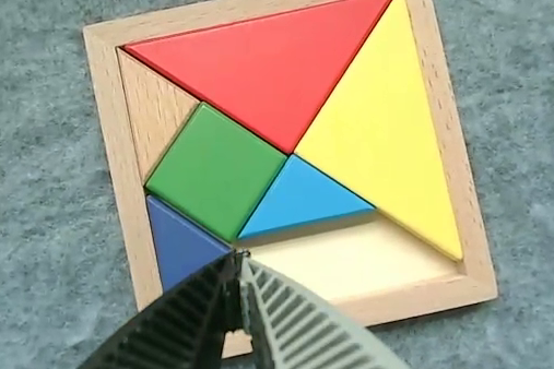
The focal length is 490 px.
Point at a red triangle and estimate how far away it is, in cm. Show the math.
Position in the image: (268, 57)
Opposite edges: (257, 17), (285, 152)
Size in pixels = sqrt((285 - 257)**2 + (152 - 17)**2) = 138 px
Actual size ~ 4.8 cm
Depth = focal length * actual size / size in pixels = 490 * 4.8 / 138 = 17.0 cm
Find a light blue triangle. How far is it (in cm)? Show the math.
Position in the image: (301, 199)
Opposite edges: (291, 156), (305, 221)
Size in pixels = sqrt((305 - 291)**2 + (221 - 156)**2) = 66 px
Actual size ~ 2.3 cm
Depth = focal length * actual size / size in pixels = 490 * 2.3 / 66 = 17.1 cm
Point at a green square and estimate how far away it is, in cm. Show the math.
Position in the image: (215, 170)
Opposite edges: (187, 215), (244, 129)
Size in pixels = sqrt((244 - 187)**2 + (215 - 129)**2) = 103 px
Actual size ~ 3.5 cm
Depth = focal length * actual size / size in pixels = 490 * 3.5 / 103 = 16.7 cm
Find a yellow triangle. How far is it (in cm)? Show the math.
Position in the image: (389, 129)
Opposite edges: (299, 155), (432, 125)
Size in pixels = sqrt((432 - 299)**2 + (155 - 125)**2) = 136 px
Actual size ~ 4.7 cm
Depth = focal length * actual size / size in pixels = 490 * 4.7 / 136 = 16.9 cm
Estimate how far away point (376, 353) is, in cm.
9.0
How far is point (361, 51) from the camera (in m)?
0.170
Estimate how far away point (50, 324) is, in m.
0.175
